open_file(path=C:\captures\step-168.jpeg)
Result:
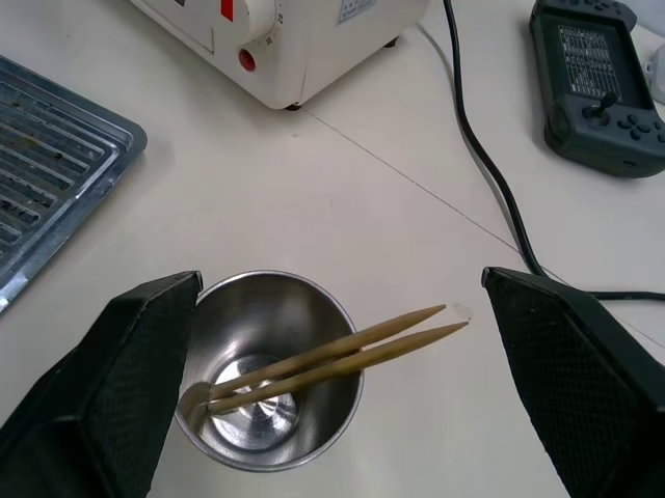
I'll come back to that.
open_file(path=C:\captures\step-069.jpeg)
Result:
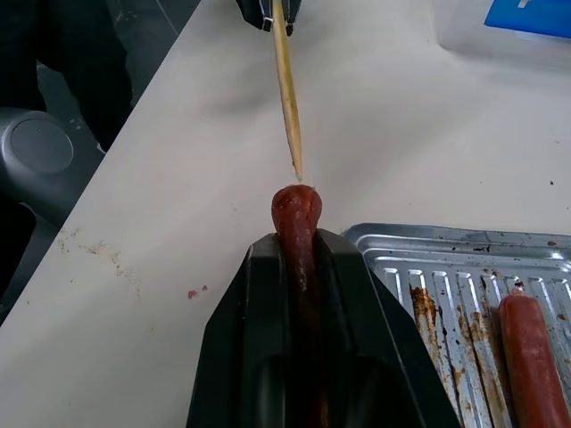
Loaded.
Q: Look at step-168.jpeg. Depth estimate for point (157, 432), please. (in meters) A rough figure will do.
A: 0.07 meters
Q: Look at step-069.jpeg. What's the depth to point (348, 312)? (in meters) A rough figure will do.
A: 0.06 meters
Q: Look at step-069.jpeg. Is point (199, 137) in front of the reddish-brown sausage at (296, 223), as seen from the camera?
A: No
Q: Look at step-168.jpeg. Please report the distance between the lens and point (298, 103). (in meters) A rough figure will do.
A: 0.28 meters
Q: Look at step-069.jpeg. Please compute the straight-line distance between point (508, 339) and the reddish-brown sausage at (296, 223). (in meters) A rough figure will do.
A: 0.12 meters
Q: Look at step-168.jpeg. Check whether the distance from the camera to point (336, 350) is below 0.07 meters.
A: No
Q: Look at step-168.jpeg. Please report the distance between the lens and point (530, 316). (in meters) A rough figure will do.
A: 0.08 meters
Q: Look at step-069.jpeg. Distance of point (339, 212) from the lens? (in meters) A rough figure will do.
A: 0.18 meters
